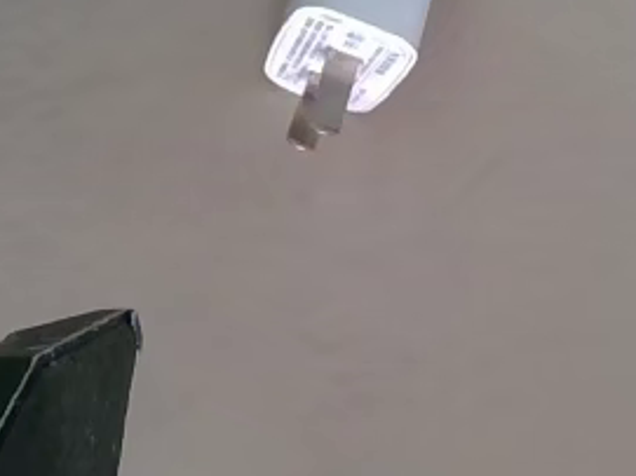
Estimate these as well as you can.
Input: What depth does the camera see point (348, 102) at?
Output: About 185 mm
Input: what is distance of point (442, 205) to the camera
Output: About 202 mm
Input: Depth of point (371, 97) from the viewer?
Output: About 189 mm
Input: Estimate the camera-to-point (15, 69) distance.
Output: About 186 mm
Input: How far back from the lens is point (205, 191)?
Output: About 191 mm
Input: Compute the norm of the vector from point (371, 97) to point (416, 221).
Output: About 29 mm
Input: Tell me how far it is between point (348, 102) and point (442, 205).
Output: About 33 mm
